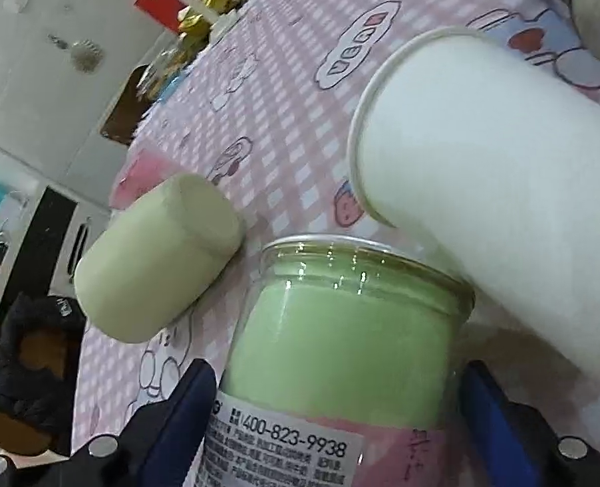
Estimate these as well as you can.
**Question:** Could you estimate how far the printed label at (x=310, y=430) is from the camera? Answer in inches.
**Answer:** About 3.2 in

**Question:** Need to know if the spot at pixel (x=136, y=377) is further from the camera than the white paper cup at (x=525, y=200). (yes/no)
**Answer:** Yes

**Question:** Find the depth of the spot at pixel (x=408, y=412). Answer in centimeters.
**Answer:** About 8.6 cm

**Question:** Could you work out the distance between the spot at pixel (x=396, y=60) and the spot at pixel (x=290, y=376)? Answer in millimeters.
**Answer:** About 85 mm

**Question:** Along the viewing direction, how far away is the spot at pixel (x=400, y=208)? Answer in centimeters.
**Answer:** About 10.9 cm

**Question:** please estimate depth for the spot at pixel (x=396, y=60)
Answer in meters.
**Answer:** About 0.101 m

